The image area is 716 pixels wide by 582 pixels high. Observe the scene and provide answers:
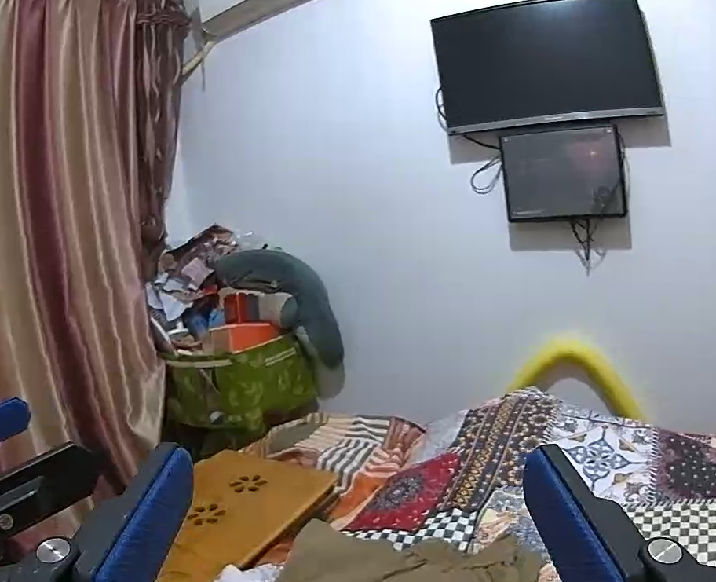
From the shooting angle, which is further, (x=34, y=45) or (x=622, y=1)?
(x=34, y=45)

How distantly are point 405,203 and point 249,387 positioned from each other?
86.3 cm

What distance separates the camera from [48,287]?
1.52 metres

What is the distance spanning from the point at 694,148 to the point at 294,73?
5.076ft

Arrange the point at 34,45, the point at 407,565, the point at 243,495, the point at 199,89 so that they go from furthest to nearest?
the point at 199,89
the point at 34,45
the point at 243,495
the point at 407,565

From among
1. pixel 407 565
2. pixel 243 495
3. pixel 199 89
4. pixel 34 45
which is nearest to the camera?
pixel 407 565

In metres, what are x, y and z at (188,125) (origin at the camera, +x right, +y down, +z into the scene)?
(-0.836, -0.836, 2.223)

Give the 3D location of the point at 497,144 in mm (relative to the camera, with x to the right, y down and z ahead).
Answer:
(468, -498, 1547)

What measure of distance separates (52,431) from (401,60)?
1.83 m

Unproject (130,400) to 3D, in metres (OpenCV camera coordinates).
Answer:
(-0.874, 0.410, 1.687)

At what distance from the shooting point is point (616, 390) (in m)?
1.45

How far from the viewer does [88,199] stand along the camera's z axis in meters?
1.69

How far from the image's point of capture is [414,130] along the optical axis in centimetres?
168.5

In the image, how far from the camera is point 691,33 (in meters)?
1.14

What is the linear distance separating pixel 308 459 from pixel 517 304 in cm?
90.9

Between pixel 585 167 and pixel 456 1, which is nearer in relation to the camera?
pixel 585 167

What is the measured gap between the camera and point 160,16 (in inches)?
76.78

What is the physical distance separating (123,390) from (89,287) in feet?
1.37

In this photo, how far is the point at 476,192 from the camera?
161.4 centimetres

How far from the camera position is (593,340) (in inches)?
58.55

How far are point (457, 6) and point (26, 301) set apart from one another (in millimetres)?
1834

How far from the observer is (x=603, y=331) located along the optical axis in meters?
1.47
